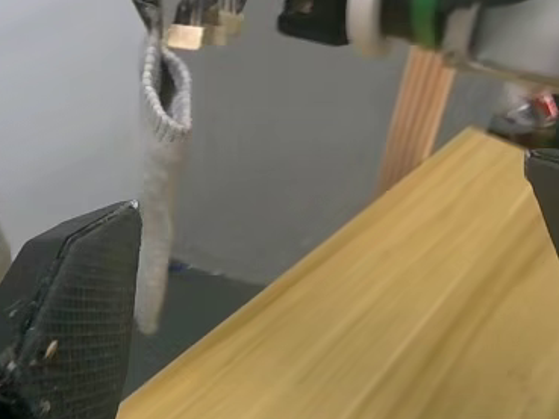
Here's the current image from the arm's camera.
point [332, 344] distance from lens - 411 millimetres.
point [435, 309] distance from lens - 450 millimetres.
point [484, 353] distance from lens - 423 millimetres.
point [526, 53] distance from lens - 202 millimetres.
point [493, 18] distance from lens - 201 millimetres.
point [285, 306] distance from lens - 432 millimetres.
